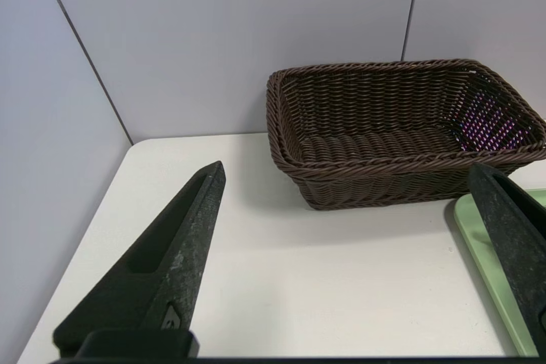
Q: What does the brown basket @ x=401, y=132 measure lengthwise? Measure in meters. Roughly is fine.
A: 0.30 m.
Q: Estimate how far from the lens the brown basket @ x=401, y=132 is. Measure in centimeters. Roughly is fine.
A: 49 cm.
